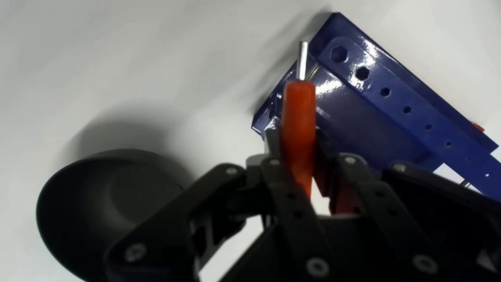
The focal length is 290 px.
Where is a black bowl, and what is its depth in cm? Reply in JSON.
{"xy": [103, 194], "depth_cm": 36.0}
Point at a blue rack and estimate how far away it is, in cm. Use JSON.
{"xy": [378, 131], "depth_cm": 29.8}
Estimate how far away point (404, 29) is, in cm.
27.9
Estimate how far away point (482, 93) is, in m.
0.291
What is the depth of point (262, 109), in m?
0.305
